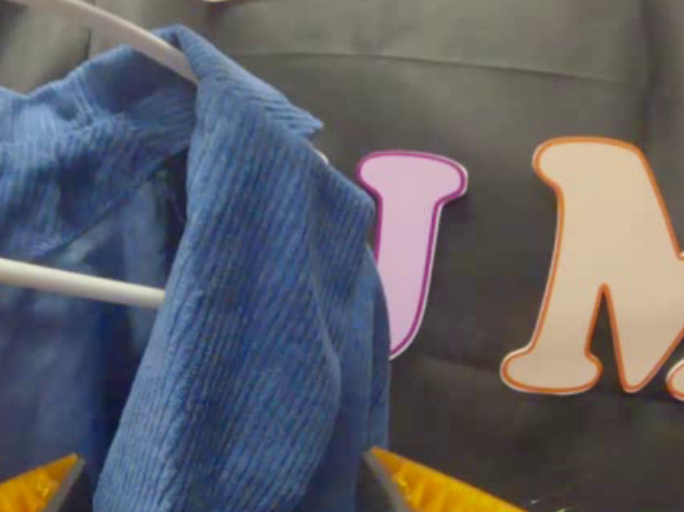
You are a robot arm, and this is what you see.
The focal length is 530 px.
<question>Give me the depth of the spot at pixel (560, 467).
[1] 293 mm
[2] 493 mm</question>
<answer>2</answer>
<question>Find the real distance, not the image one, between the spot at pixel (534, 427) and the spot at pixel (560, 467).
[1] 134 mm
[2] 562 mm
[3] 65 mm
[4] 274 mm</question>
<answer>3</answer>
<question>The spot at pixel (28, 482) further away than the spot at pixel (481, 55)?
[1] No
[2] Yes</question>
<answer>1</answer>
<question>Give me the range from the camera to the spot at pixel (534, 427).
[1] 509 mm
[2] 987 mm</question>
<answer>1</answer>
<question>For the spot at pixel (453, 498) and the spot at pixel (529, 39), which is farther from the camera?
[1] the spot at pixel (529, 39)
[2] the spot at pixel (453, 498)</question>
<answer>1</answer>
<question>distance camera the spot at pixel (586, 65)
[1] 116 mm
[2] 520 mm
[3] 315 mm
[4] 191 mm</question>
<answer>2</answer>
